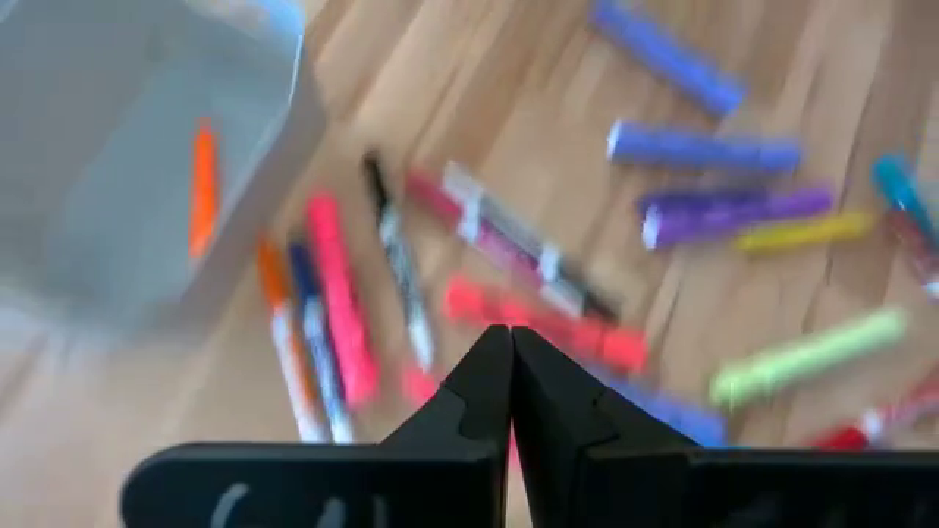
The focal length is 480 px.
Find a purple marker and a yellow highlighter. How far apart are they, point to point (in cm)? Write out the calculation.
Purple marker: pixel (672, 226), depth ~ 28.8 cm
Yellow highlighter: pixel (778, 236), depth ~ 29.1 cm
Difference across the image ~ 6.8 cm
Depth difference = 29.1 - 28.8 = 0.3 cm
Straight-line distance = sqrt(difference across the image**2 + depth difference**2) = sqrt(6.8**2 + 0.3**2) = 6.8 cm
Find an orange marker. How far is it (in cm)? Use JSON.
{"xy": [203, 207], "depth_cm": 28.4}
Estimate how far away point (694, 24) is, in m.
0.329
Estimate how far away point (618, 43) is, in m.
0.324
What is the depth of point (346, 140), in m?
0.302
